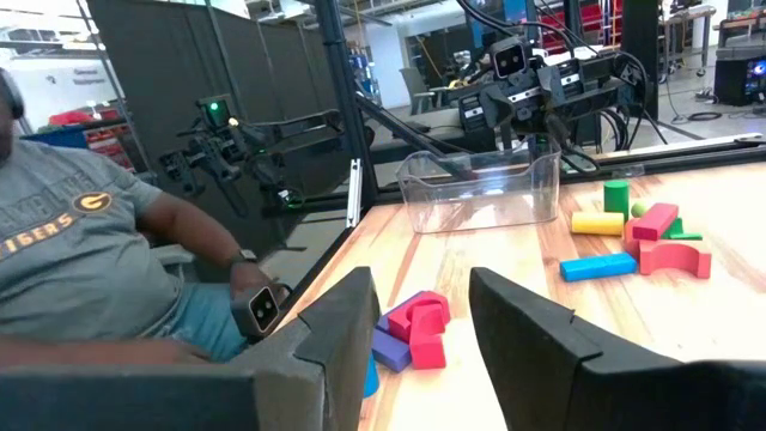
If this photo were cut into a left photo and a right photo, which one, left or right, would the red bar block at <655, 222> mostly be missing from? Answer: left
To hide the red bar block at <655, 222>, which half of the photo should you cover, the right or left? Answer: right
